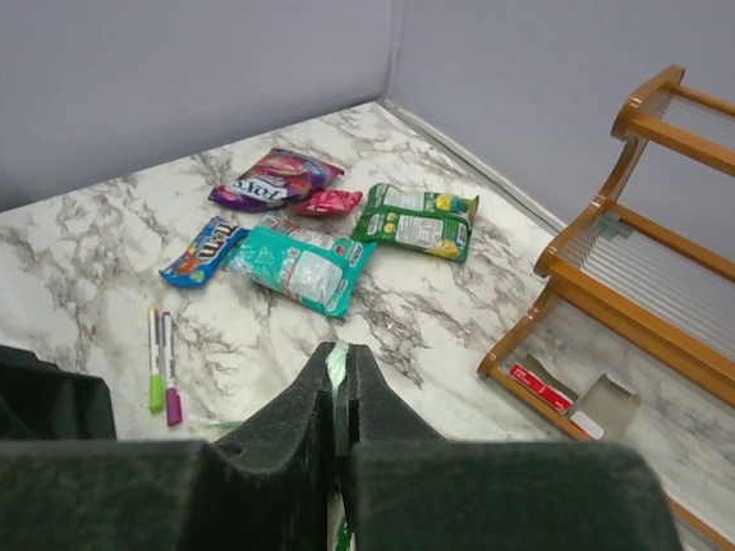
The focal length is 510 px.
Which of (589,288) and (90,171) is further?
(90,171)

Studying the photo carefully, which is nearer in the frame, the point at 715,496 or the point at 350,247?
the point at 715,496

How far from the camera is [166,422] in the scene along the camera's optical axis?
1.653ft

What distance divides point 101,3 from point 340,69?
0.403m

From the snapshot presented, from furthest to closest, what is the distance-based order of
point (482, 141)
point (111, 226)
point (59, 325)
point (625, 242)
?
1. point (482, 141)
2. point (111, 226)
3. point (59, 325)
4. point (625, 242)

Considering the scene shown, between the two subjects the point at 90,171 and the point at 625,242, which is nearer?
the point at 625,242

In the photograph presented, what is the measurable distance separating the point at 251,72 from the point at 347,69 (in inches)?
7.50

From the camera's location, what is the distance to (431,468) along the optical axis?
33mm

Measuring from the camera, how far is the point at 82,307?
59.9cm

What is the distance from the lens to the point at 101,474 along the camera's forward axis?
0.106 feet

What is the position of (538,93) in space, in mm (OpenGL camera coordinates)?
(243, 257, -718)

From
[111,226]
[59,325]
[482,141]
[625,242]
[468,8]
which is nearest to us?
[625,242]

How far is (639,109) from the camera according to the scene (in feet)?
1.287

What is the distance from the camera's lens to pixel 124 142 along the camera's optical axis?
78.5 centimetres

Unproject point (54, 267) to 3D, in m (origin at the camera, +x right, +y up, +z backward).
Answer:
(-0.403, 0.010, -0.641)

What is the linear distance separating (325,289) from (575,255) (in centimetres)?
28.0

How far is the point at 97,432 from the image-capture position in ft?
0.753

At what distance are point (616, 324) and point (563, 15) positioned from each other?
393mm

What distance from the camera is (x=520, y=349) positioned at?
0.584 metres

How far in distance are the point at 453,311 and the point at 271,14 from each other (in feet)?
1.791

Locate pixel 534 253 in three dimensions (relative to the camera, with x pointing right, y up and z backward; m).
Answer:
(0.236, 0.030, -0.711)

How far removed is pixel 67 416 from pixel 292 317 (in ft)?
1.296

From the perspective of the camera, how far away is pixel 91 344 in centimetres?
56.4
